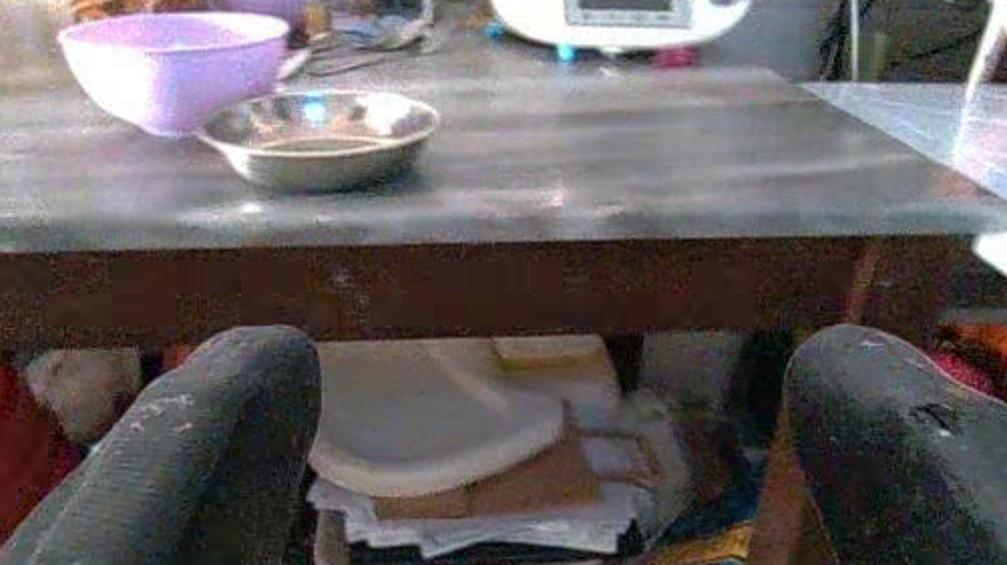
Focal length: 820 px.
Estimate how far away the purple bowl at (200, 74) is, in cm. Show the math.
Real size: about 12.6 cm
Edges: (73, 74), (276, 74)
Size in the image = 276 - 73 = 203 px
Distance = focal length * real size / size in the image = 820 * 12.6 / 203 = 50.9 cm
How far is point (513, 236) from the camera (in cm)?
44.3
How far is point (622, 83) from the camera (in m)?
0.723
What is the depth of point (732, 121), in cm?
61.1
